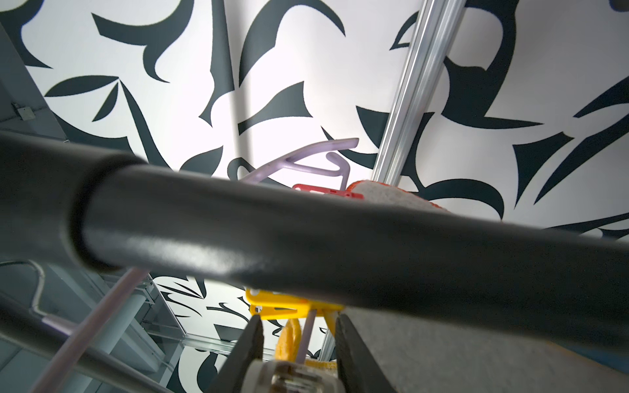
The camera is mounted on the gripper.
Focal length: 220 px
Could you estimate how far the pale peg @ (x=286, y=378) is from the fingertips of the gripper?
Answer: Approx. 29 mm
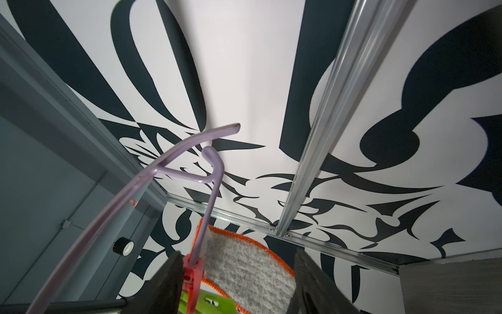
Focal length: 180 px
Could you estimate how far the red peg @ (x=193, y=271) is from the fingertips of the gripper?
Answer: Approx. 26 mm
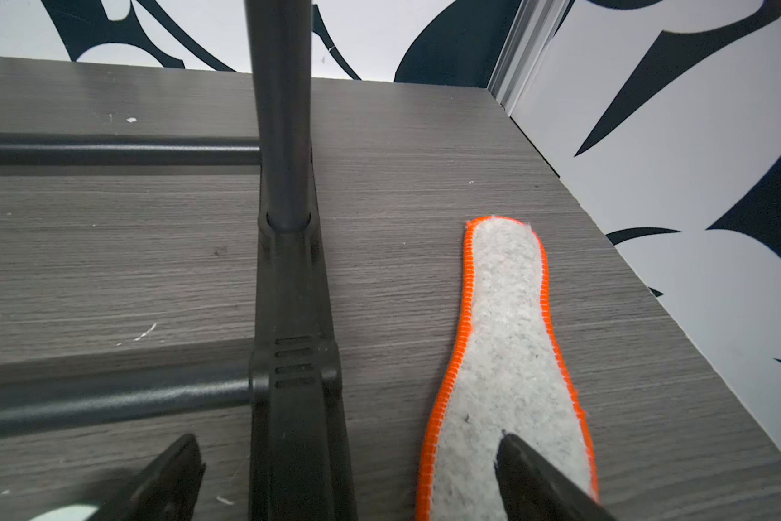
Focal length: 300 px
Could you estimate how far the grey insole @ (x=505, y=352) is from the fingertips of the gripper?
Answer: Approx. 109 mm
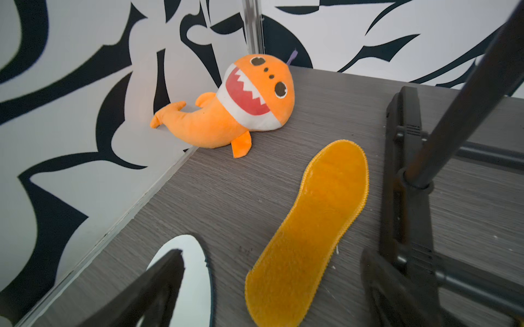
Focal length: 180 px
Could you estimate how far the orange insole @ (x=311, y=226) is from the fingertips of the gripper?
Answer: Approx. 116 mm
